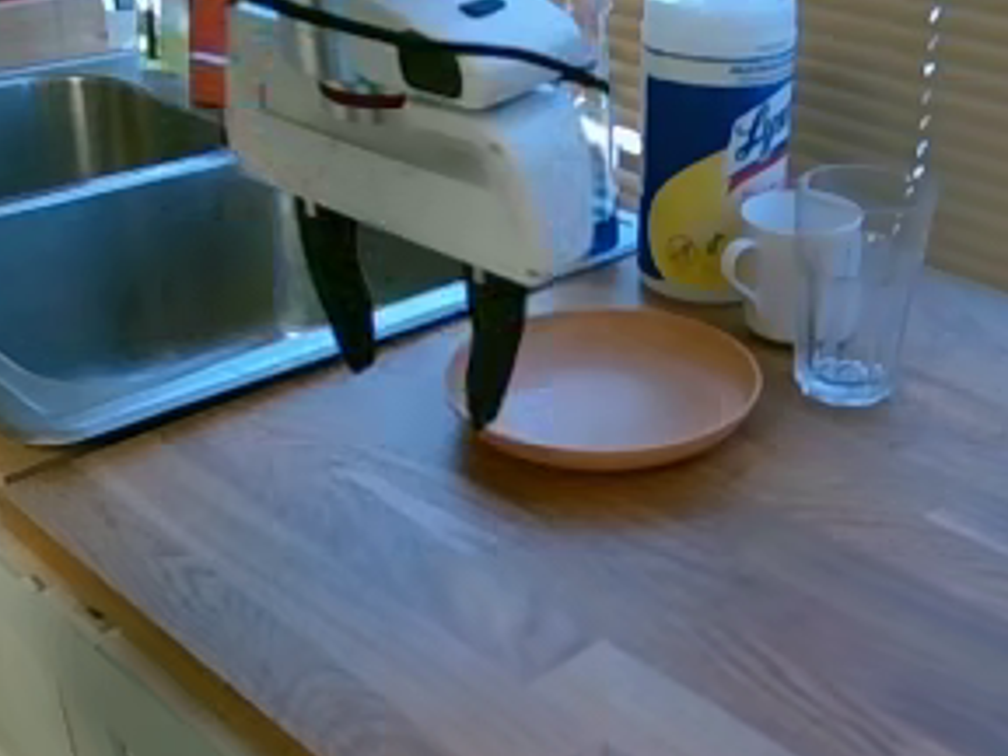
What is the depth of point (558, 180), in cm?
55.8
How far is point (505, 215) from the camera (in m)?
0.568
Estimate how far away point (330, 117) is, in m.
0.612
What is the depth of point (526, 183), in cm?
54.7
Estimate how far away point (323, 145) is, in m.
0.620
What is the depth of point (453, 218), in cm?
58.9
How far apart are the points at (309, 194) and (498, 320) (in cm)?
11.0
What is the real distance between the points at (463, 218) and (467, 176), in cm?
1.9
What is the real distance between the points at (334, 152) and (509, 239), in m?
0.104
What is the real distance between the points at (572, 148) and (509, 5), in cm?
6.2
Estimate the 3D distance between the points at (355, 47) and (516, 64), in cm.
6.6
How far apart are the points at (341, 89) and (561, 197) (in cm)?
10.5
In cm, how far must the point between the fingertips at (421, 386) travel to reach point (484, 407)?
5.0
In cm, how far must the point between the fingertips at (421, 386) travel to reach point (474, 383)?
5.6
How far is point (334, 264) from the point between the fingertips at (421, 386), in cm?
7.4
